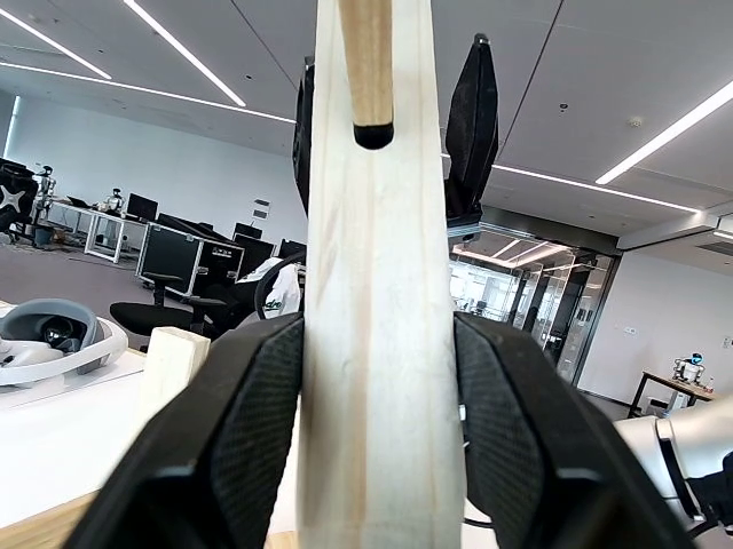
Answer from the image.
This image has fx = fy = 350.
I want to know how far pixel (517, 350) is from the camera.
6.8 centimeters
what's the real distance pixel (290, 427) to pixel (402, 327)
3.5 centimeters
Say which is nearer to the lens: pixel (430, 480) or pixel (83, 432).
pixel (430, 480)
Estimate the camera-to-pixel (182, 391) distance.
6.0 centimeters
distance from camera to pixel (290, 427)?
7.9 centimeters
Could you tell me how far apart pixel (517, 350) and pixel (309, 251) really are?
5.8 centimeters
